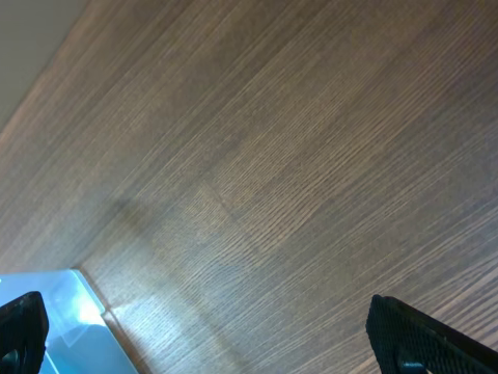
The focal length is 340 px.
How far should the end effector advance along its axis to be level with the container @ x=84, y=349? ~16.6 centimetres
Say whether I should move up or down, in my camera's view, to point at the container. Down
Would you say the container is left or right of the gripper? Left
